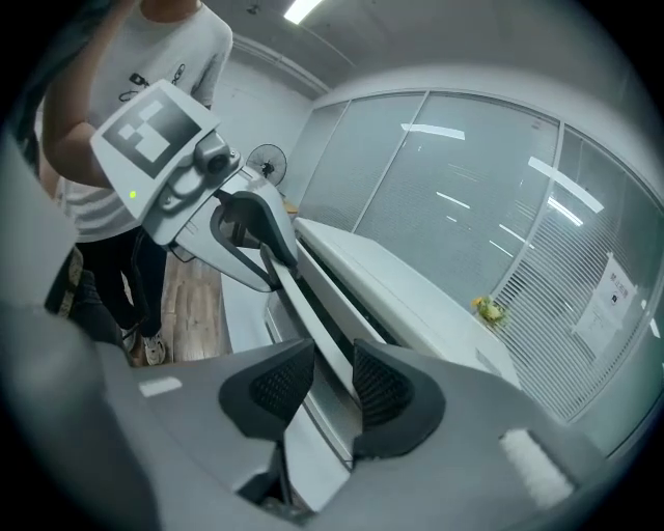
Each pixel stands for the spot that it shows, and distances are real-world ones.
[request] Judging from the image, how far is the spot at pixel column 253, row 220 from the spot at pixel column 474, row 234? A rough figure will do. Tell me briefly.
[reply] Just about 42 in.
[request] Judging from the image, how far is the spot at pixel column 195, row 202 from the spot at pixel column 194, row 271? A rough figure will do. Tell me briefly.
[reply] Just about 66 in.
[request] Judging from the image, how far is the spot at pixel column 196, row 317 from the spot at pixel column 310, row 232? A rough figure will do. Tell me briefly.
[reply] Just about 49 in.
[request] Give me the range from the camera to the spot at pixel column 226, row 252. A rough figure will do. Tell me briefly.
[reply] About 5 in from the camera.
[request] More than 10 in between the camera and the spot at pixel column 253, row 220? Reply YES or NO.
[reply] NO
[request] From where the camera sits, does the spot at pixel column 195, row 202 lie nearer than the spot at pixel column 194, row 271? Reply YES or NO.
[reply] YES
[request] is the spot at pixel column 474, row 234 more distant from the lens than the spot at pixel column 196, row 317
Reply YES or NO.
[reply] NO
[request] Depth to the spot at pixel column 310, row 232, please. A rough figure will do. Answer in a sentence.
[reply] The camera is 9 in from the spot at pixel column 310, row 232.
